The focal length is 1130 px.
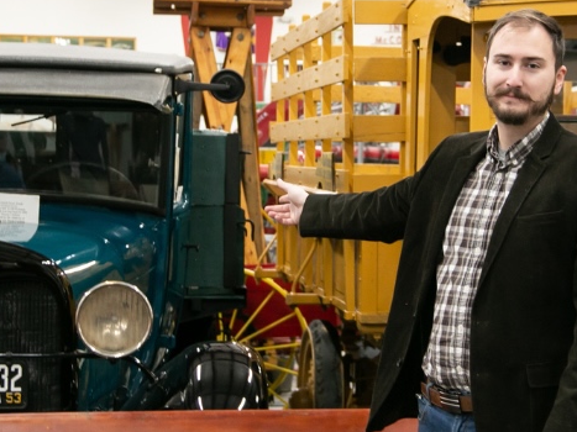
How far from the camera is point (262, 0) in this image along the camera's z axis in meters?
7.89

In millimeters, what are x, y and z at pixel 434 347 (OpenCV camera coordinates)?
(322, 291, 2499)

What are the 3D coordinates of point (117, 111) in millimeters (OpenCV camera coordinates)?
(-712, -437, 4763)

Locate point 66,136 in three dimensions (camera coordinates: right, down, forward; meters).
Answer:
(-0.91, -0.33, 4.68)

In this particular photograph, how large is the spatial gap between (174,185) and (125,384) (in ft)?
3.10

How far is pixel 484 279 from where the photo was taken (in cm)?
238

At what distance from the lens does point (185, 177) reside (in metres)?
5.36

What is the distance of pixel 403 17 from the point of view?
5.24 meters

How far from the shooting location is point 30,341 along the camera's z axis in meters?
3.99

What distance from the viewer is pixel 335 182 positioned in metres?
5.43

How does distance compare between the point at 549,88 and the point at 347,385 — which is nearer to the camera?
the point at 549,88

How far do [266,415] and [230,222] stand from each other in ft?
6.59

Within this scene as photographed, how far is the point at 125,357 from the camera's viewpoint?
3.91 metres

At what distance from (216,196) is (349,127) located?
88 cm

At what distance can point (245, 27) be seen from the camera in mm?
7891

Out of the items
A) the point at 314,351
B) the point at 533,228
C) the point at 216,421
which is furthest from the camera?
the point at 314,351

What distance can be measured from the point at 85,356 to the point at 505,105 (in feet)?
6.62

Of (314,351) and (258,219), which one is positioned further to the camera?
(258,219)

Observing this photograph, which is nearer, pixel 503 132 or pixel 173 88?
pixel 503 132

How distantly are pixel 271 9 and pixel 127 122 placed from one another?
11.1 feet

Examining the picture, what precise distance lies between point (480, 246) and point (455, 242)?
75mm

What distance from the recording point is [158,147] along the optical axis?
190 inches

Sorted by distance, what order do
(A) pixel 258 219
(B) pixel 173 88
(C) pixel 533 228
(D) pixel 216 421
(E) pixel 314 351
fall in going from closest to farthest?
(C) pixel 533 228 < (D) pixel 216 421 < (B) pixel 173 88 < (E) pixel 314 351 < (A) pixel 258 219
